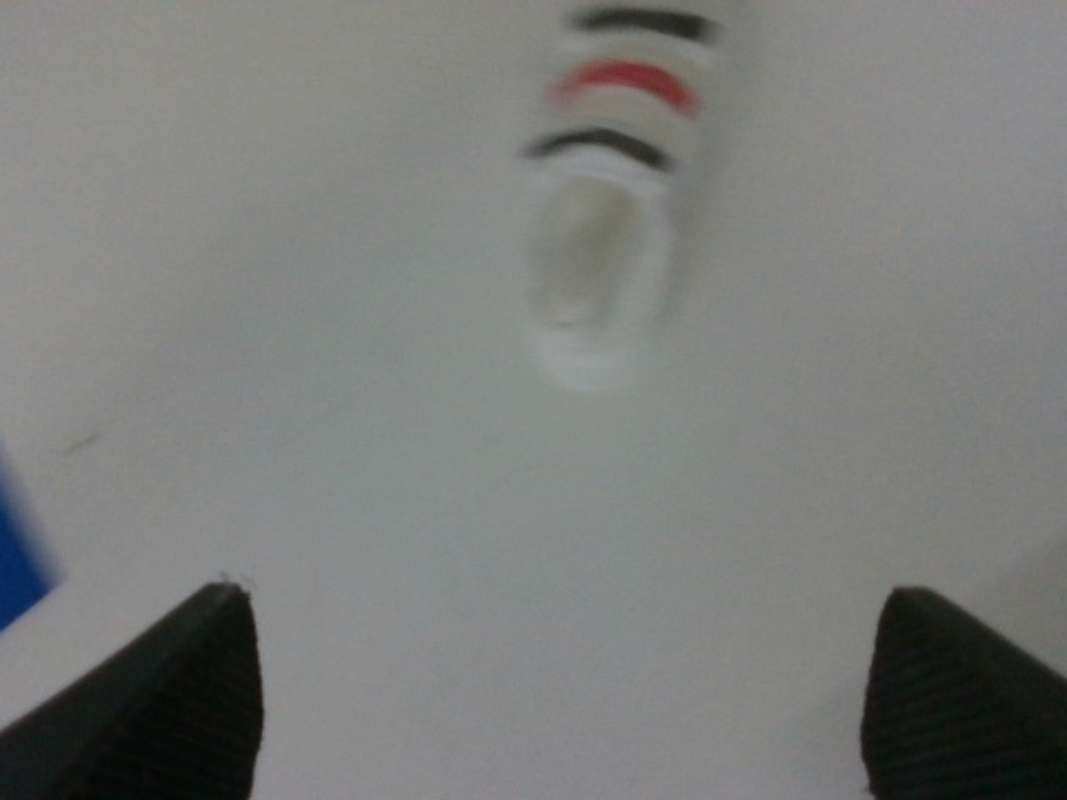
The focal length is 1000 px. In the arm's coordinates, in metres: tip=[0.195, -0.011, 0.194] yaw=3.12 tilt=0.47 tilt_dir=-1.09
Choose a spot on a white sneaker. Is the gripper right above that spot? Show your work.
White sneaker: at (603, 212)
Going straight down, the gripper lands at: (673, 548)
Error right in the image ~ -0.014 m
Error up in the image ~ 0.093 m
Image right, in the arm's axes = (cos(yaw), sin(yaw)) = (cos(3.12), sin(3.12)) = (-1.000, 0.022)
Image up, in the arm's axes = (-sin(yaw), cos(yaw)) = (-0.022, -1.000)
Move = error right * image right + error up * image up = -0.014 * (-1.000, 0.022) + 0.093 * (-0.022, -1.000) = (0.012, -0.093) m
Target = tip + move = (0.195, -0.011) + (0.012, -0.093) = (0.207, -0.104) m
Length of the move = sqrt(0.012**2 + (-0.093)**2) = 0.094 m
Lined up (within 0.02 m)? 0.094 >= 0.02, so no
